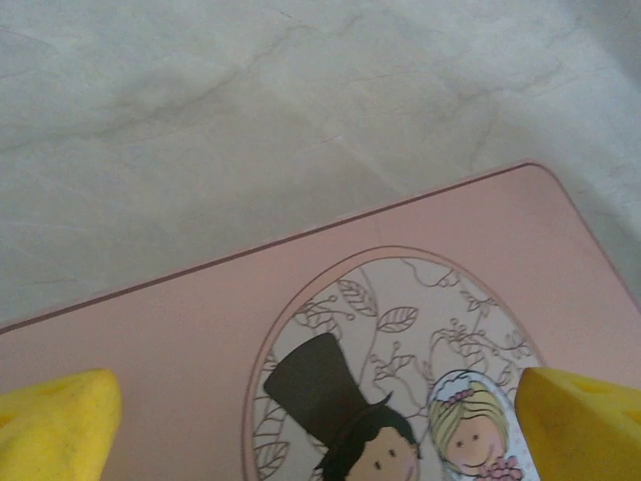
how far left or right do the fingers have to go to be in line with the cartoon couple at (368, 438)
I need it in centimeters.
Right: 1.6 centimeters.
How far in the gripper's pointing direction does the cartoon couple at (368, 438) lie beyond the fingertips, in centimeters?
1.4 centimeters.
